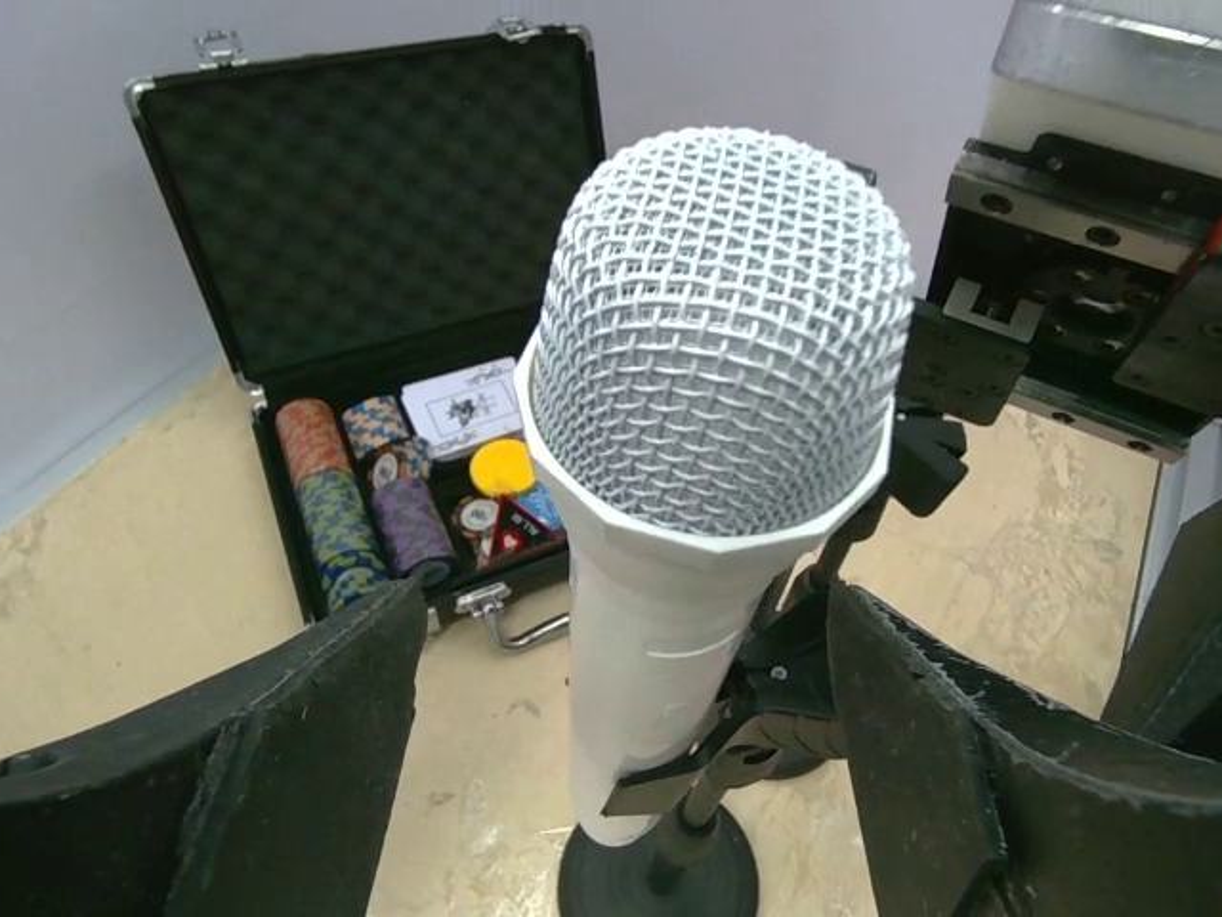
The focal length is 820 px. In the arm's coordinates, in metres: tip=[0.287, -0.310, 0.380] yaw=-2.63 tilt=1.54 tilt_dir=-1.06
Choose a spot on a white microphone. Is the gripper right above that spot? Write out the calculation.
White microphone: pixel (715, 348)
Where the gripper would land: (625, 600)
Error right in the image ≈ 0.008 m
Error up in the image ≈ -0.007 m (as if seen from straight overhead; perspective puts the point's pixel above the landing spot)
Image right, in the arm's axes = (cos(yaw), sin(yaw)) = (cos(-2.63), sin(-2.63)) = (-0.872, -0.490)
Image up, in the arm's axes = (-sin(yaw), cos(yaw)) = (0.490, -0.872)
Move = error right × image right + error up × image up = 0.008 × (-0.872, -0.490) + (-0.007) × (0.490, -0.872) = (-0.010, 0.002) m
New position = tip + move = (0.287, -0.310) + (-0.010, 0.002) = (0.277, -0.308) m
Distance to move = √((-0.010)² + 0.002²) = 0.010 m
Lined up (within 0.02 m)? 0.010 < 0.02, so yes
